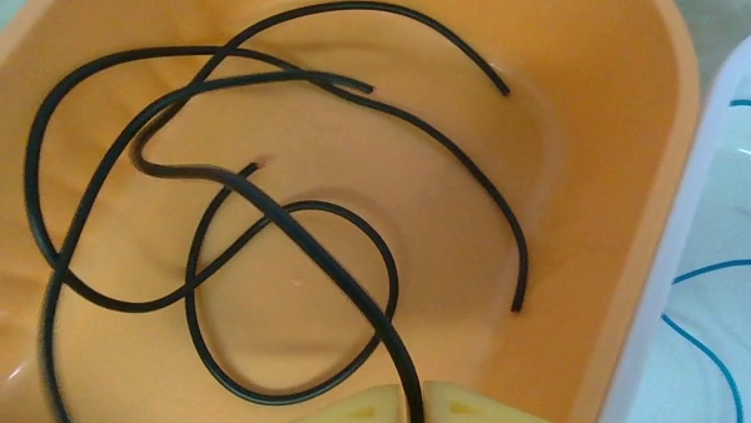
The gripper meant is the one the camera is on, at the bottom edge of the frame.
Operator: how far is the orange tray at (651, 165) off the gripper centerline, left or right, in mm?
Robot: Right by 62 millimetres
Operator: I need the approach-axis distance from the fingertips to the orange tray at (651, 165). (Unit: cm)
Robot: 5.0 centimetres
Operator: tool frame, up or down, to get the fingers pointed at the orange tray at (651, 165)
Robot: Up
